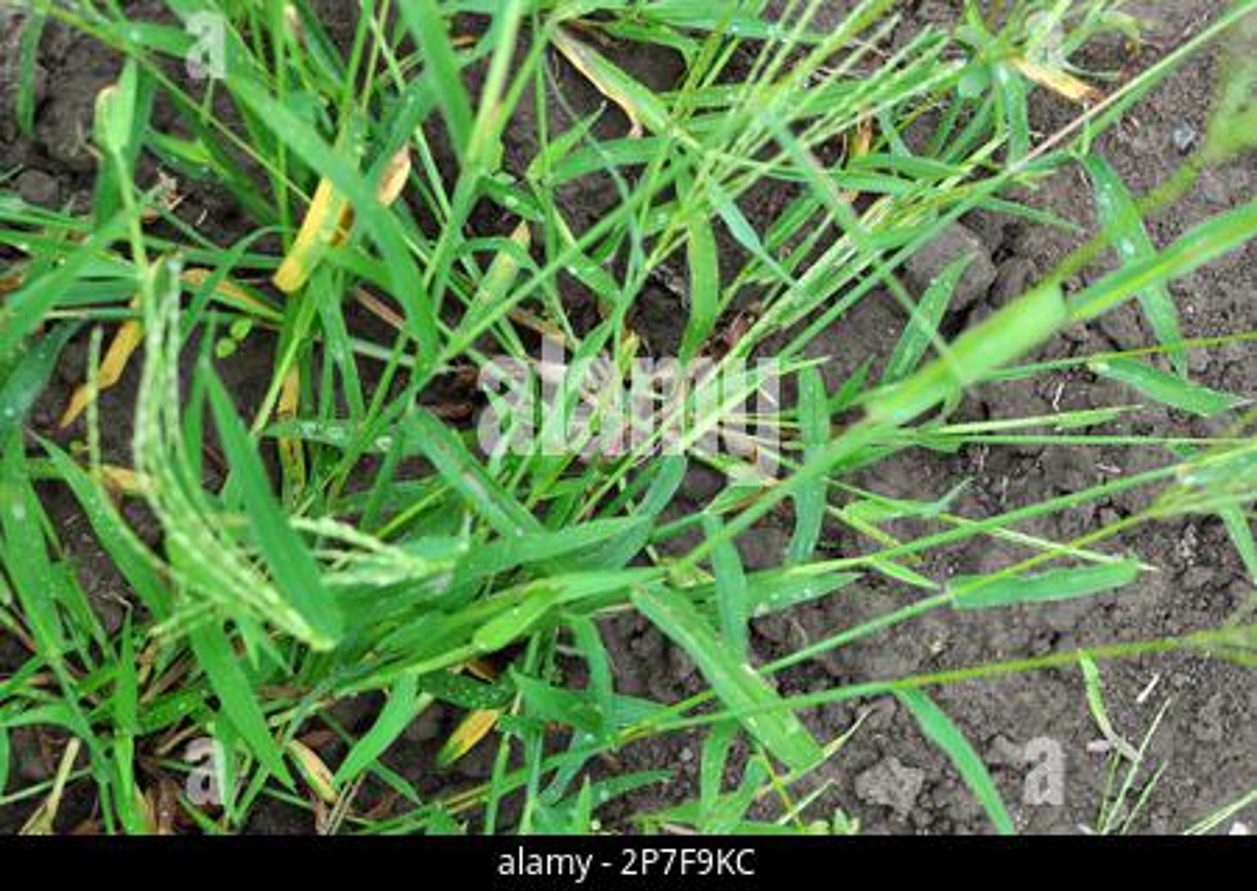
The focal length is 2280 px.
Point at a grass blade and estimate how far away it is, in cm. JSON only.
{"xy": [733, 680], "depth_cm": 73.1}
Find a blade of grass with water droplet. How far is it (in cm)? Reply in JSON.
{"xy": [275, 529], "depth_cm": 64.5}
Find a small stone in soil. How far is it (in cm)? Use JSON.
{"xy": [945, 258], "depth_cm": 86.7}
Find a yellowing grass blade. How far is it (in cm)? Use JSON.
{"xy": [333, 222], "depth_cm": 74.0}
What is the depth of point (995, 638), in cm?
85.0
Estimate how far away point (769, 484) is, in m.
0.817
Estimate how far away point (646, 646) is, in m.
0.822
